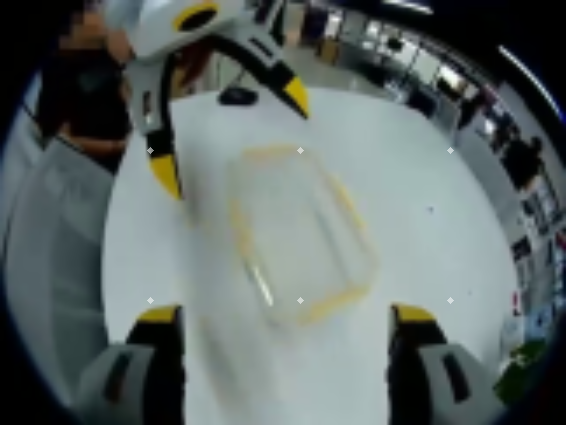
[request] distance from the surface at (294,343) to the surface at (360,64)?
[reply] Straight line: 496.9 cm.
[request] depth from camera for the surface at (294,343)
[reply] That's 17.0 cm.
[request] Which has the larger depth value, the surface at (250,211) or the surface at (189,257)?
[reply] That would be the surface at (250,211).
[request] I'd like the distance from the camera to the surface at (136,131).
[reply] I'd estimate 30.7 cm.
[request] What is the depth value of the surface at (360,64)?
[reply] It's 300.7 cm away.
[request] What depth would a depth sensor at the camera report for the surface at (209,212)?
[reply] Close to 23.3 cm.
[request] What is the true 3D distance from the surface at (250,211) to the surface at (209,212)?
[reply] roughly 5.6 cm
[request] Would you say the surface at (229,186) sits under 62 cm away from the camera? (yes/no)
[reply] yes
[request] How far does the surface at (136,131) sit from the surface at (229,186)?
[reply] Estimated: 32.3 cm.
